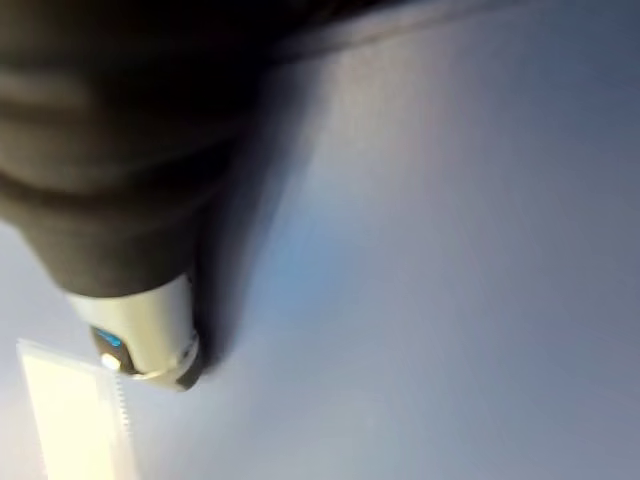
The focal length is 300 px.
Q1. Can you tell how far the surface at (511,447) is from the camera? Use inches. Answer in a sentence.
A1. From the viewpoint of this photo, the surface at (511,447) is 4.8 inches away.

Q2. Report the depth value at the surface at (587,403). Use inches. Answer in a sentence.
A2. The range from the camera to the surface at (587,403) is 4.2 inches.

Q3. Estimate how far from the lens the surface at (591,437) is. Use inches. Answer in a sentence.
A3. Relative to the camera, the surface at (591,437) sits at a depth of 4.3 inches.

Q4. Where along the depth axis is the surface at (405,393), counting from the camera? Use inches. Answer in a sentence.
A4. Measured from the camera, the surface at (405,393) is 5.3 inches away.

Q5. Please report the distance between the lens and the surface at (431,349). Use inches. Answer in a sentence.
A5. Seen from the camera, the surface at (431,349) lies at a depth of 5.0 inches.

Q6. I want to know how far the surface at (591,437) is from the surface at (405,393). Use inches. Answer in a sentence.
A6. distance from the surface at (591,437) to the surface at (405,393) is roughly 2.6 inches

